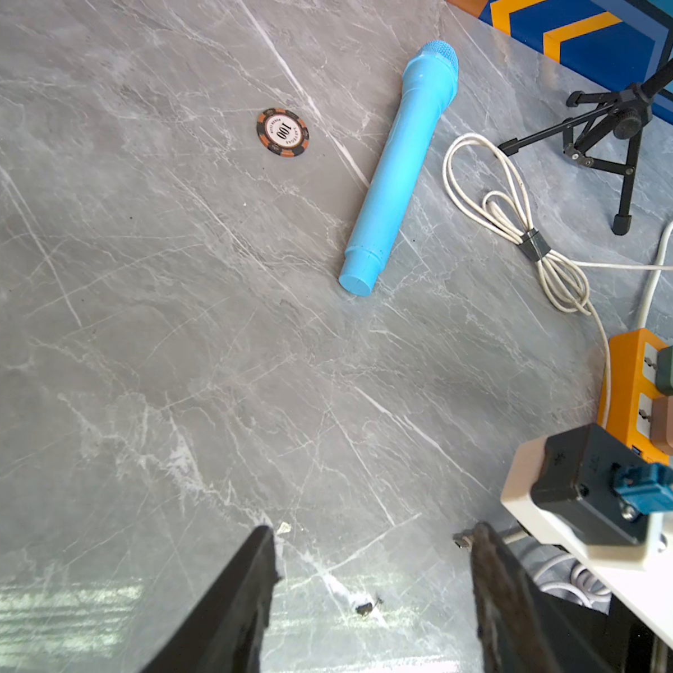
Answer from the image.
How far is it from the fingertips to the chip?
A. 14.9 cm B. 28.4 cm C. 7.9 cm
B
How far is it from the fingertips to the orange power strip?
A. 74.9 cm B. 112.7 cm C. 33.0 cm D. 49.7 cm
C
How far is it from the fingertips to the light blue microphone?
A. 52.2 cm B. 6.1 cm C. 25.5 cm D. 12.5 cm
C
